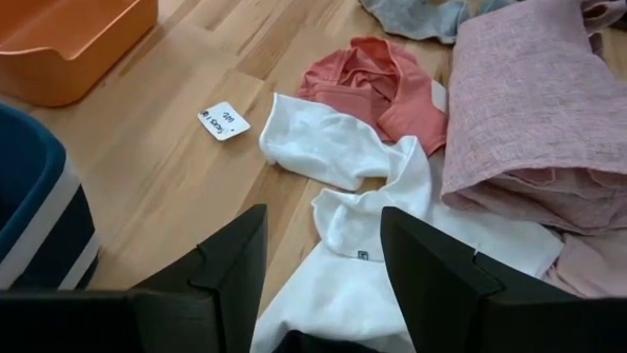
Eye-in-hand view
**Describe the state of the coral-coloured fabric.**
It is crumpled in a loose bunch.

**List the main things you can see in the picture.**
There are several pieces of fabric or clothing, a small white tag, an orange container, a dark blue striped container and a black gripper on a wooden surface.

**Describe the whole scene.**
A black two-fingered gripper reaches over a wooden surface where white, coral, mauve and grey-blue fabrics are lying. To the left are part of an orange container and part of a dark blue one with pale stripes. A small white tag with printing lies on the wood between the containers and the fabrics.

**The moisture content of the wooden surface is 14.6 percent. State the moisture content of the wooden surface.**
The moisture content of the wooden surface is 14.6 percent.

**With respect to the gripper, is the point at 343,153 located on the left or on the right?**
Right.

